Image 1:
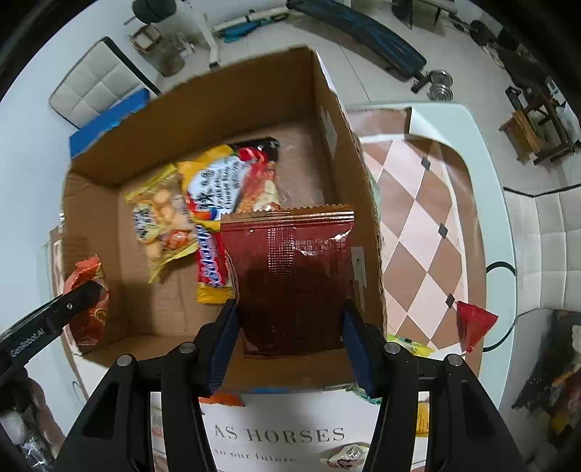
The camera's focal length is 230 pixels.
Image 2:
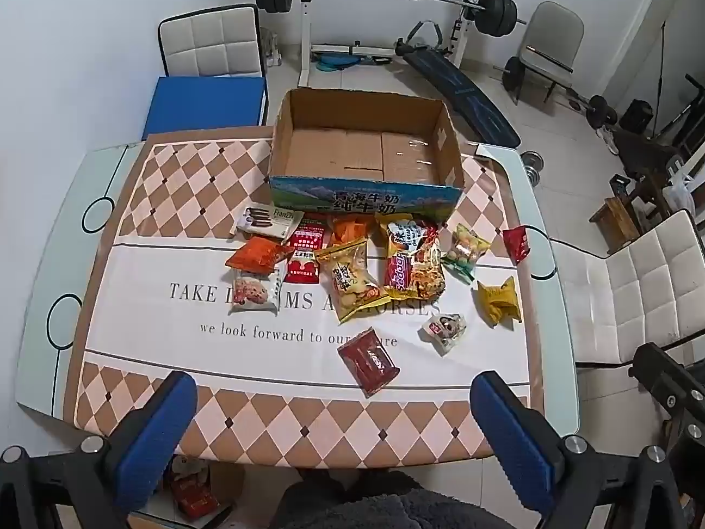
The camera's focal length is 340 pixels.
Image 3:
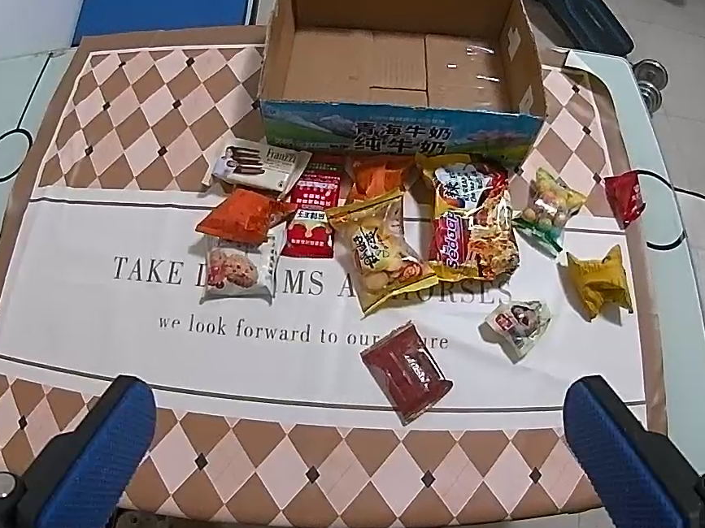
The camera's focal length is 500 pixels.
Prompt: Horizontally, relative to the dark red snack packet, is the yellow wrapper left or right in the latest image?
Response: right

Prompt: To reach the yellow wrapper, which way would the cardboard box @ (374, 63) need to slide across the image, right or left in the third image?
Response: right

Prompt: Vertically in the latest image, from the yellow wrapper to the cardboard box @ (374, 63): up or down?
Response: up

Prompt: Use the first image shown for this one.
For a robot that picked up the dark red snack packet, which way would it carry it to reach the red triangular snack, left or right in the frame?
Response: right

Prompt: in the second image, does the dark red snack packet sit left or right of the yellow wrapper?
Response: left

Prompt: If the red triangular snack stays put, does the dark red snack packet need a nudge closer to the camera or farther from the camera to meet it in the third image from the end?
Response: farther

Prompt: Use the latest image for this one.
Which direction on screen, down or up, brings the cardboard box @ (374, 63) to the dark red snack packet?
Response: down

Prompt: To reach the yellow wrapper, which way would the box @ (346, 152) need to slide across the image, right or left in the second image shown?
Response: right

